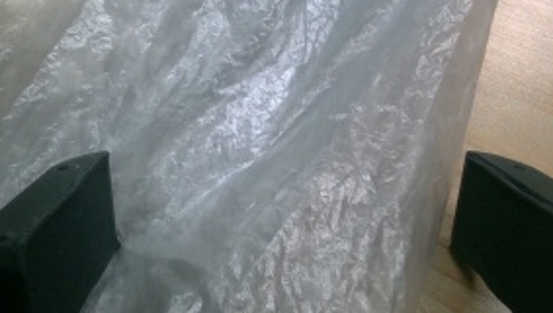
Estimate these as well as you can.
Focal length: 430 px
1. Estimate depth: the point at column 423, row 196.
That's 108 millimeters.
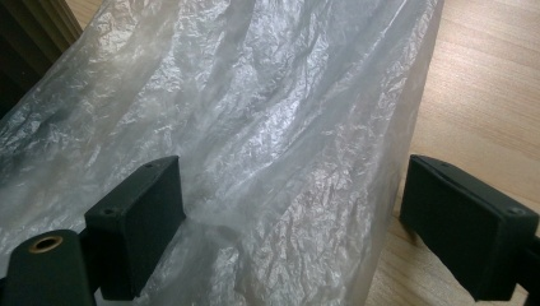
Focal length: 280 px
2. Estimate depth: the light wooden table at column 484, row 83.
That's 128 millimeters.
